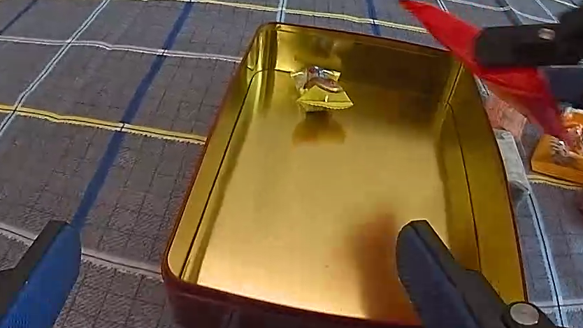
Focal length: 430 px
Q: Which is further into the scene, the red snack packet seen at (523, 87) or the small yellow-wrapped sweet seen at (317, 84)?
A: The small yellow-wrapped sweet.
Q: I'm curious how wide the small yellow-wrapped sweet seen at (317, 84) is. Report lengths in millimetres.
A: 33 millimetres.
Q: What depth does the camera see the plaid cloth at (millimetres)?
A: 343 millimetres.
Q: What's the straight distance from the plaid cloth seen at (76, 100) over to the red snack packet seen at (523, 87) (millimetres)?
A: 319 millimetres.
